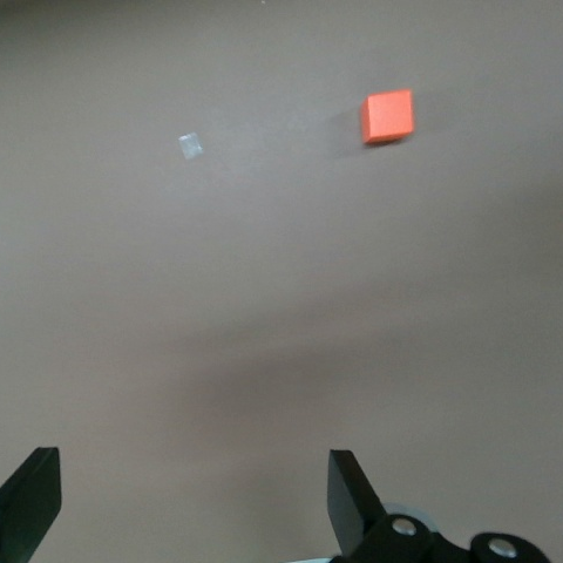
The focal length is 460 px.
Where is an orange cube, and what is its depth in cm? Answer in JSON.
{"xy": [387, 116], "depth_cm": 52.2}
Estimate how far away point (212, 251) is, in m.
0.623
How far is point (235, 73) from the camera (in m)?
0.579
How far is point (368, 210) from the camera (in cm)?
59.2
